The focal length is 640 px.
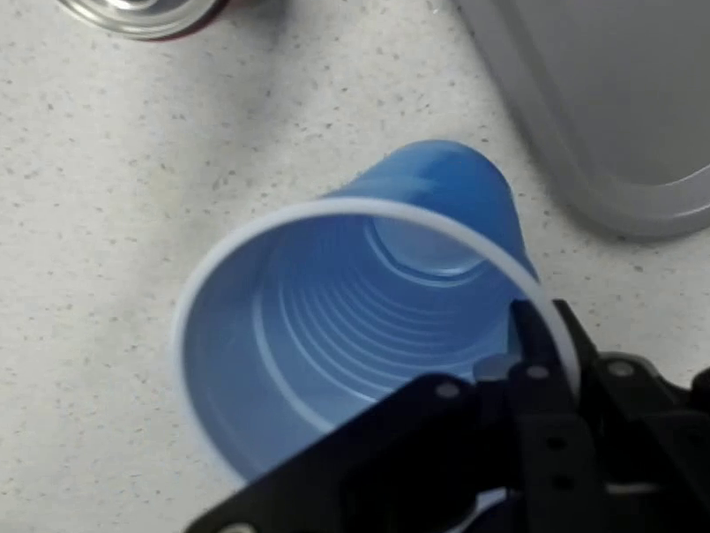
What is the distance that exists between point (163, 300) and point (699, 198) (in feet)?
0.854

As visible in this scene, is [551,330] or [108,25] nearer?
[551,330]

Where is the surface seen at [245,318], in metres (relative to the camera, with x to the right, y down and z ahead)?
(-0.031, 0.015, 0.187)

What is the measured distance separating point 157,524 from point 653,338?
0.305 m

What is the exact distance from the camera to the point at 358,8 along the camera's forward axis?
266 millimetres

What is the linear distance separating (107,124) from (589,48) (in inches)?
8.24

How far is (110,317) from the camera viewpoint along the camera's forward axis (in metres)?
0.335

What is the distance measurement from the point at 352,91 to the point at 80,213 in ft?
0.451

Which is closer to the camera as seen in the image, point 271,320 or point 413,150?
point 271,320

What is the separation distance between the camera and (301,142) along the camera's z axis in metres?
0.291

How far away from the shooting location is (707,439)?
9.1cm

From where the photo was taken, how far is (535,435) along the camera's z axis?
0.095 metres

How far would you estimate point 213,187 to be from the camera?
0.302 meters

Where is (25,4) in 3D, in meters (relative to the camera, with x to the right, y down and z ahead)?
(-0.130, -0.104, 0.273)

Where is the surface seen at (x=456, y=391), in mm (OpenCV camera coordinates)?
(19, 23, 117)

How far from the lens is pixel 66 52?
0.281m

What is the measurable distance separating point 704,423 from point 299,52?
0.227m

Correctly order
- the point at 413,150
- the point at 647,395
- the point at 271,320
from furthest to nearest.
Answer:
the point at 413,150, the point at 271,320, the point at 647,395

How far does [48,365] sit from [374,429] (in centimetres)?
29.0

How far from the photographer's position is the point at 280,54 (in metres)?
0.275

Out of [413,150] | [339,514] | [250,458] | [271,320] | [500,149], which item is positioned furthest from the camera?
[500,149]

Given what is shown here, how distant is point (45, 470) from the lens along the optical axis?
37.9cm

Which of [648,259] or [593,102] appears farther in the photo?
[648,259]
